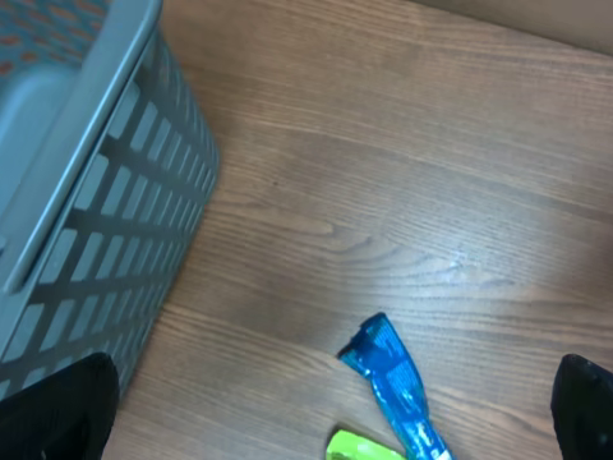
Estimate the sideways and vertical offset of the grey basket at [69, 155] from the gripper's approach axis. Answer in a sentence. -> The sideways and vertical offset from the gripper's axis to the grey basket at [69, 155] is 3.7 inches to the left and 1.2 inches up.
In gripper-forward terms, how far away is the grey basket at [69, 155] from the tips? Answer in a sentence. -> To be level with the grey basket at [69, 155], the gripper must still advance 3.0 inches.
